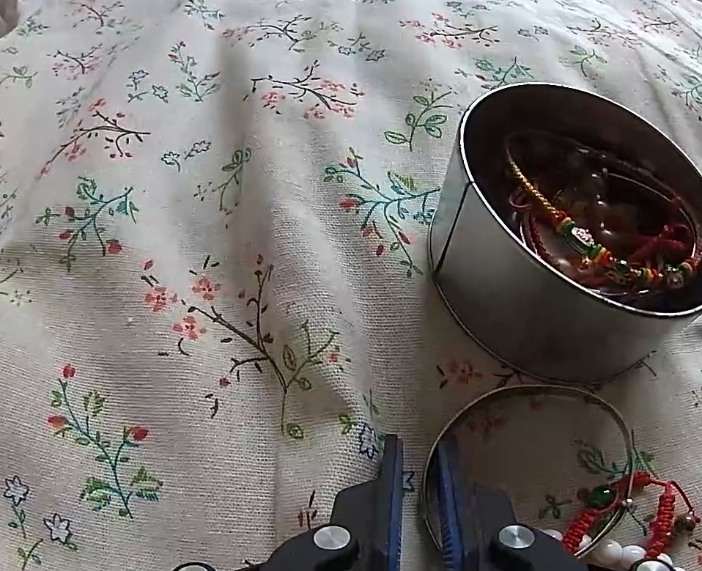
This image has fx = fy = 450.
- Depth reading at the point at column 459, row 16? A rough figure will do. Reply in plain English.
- 251 mm or so.
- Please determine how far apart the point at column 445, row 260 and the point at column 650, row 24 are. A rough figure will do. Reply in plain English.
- About 345 mm apart.
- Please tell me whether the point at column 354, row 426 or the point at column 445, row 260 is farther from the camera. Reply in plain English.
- The point at column 445, row 260 is further away.
